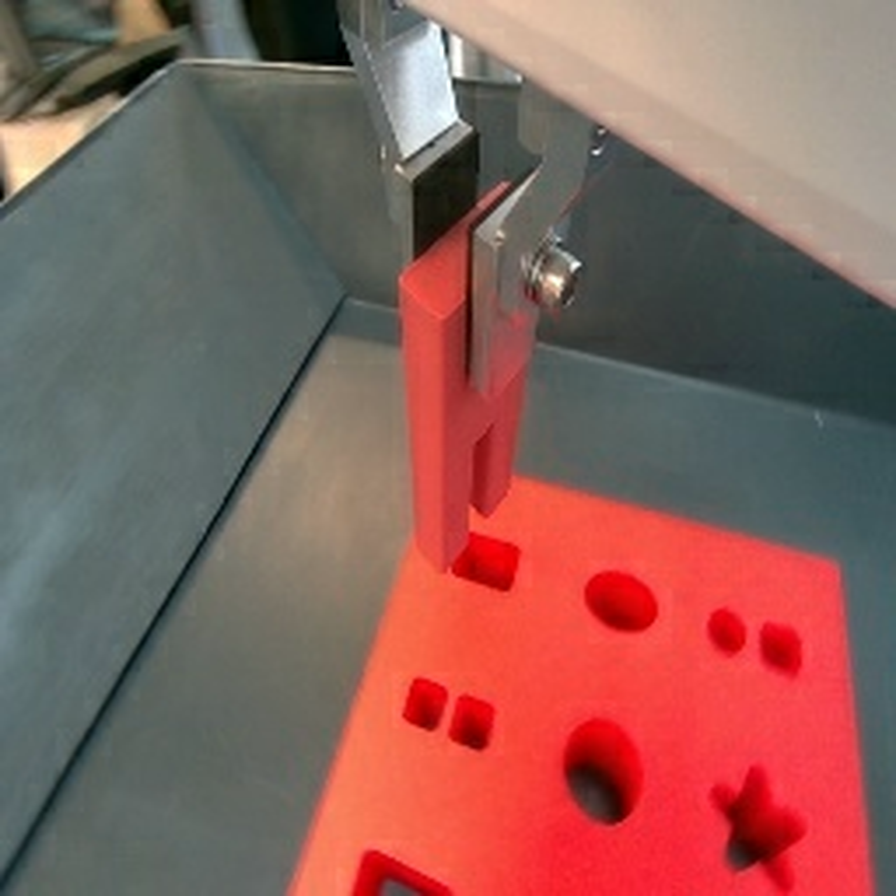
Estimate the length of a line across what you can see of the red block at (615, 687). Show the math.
Physical size ≈ 23.6 cm
Opposite edges: (362, 687), (848, 687)
Apparent size = 848 - 362 = 486 px
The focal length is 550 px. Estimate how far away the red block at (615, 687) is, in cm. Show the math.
Distance from the camera = focal length * physical size / apparent size = 550 * 23.6 / 486 = 26.7 cm
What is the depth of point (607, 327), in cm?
43.9
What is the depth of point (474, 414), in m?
0.150
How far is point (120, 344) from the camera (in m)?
0.391
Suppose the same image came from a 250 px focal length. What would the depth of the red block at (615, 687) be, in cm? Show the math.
Distance from the camera = focal length * physical size / apparent size = 250 * 23.6 / 486 = 12.1 cm
